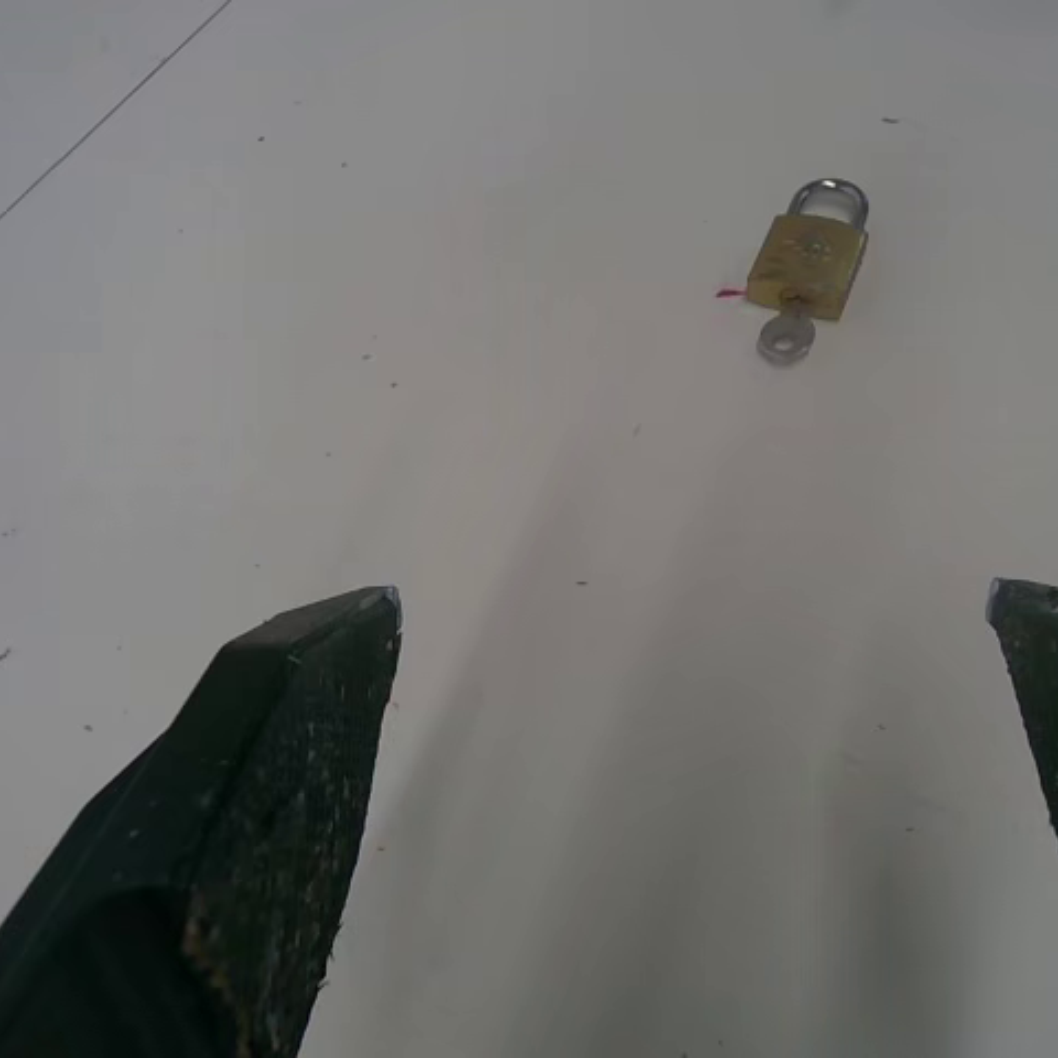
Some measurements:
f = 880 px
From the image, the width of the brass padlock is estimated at 2.4 cm.
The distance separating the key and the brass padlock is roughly 2.1 cm.
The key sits 20.6 cm from the camera.
